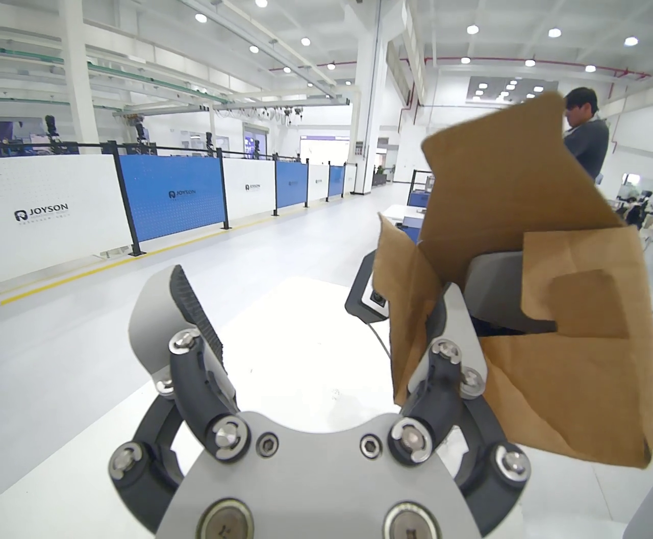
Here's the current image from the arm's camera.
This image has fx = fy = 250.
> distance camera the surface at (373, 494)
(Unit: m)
The surface at (373, 494) sits about 0.05 m away.
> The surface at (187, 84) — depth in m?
Looks like 5.51 m.
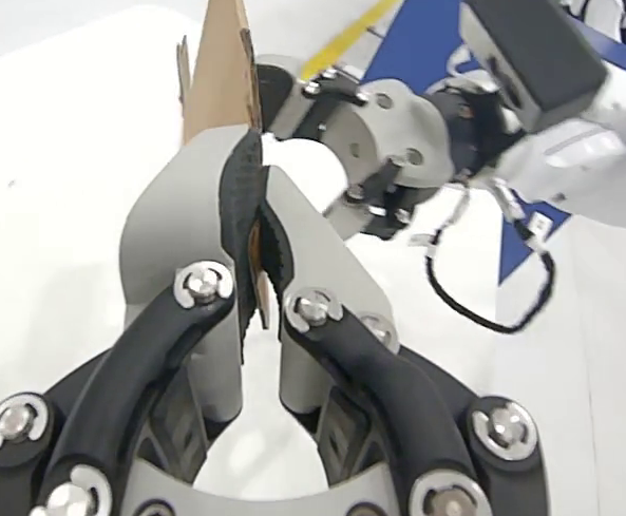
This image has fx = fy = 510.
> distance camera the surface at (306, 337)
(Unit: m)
The surface at (306, 337) sits about 0.09 m away.
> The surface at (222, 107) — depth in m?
Looks like 0.14 m.
